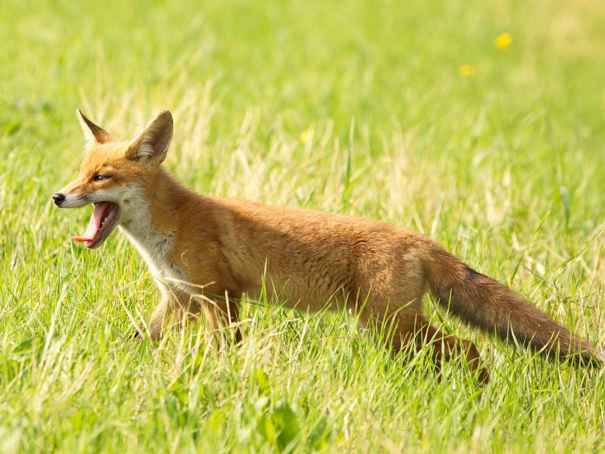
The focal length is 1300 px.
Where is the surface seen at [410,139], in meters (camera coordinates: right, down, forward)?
(1.26, -1.02, 15.33)

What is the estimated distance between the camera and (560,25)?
38724mm

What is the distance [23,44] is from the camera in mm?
19784

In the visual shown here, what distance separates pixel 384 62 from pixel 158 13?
509 cm

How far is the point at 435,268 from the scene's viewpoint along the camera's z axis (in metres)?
8.15

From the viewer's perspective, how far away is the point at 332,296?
8.24m

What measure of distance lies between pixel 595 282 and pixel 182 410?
5.32m

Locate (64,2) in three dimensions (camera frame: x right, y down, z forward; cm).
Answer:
(-490, -462, 2666)

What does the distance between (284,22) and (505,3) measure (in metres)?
14.9

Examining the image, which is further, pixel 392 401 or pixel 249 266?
pixel 249 266

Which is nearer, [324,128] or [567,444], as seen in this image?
[567,444]

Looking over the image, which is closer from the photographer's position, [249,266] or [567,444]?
[567,444]

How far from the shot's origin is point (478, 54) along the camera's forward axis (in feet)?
99.3

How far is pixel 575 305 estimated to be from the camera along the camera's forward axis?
9.27 m

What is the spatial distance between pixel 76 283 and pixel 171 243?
639 mm

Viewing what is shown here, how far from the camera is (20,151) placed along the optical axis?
11.7 m

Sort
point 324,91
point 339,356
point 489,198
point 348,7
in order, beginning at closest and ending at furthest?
1. point 339,356
2. point 489,198
3. point 324,91
4. point 348,7

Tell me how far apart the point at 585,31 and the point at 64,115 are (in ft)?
88.7

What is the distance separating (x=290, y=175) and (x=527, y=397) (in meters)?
5.60

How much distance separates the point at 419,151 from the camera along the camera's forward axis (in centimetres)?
1499

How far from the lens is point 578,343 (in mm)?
7695

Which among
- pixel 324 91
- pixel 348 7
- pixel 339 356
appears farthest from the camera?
pixel 348 7

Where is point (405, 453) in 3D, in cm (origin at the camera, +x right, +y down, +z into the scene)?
(46, 102, 587)
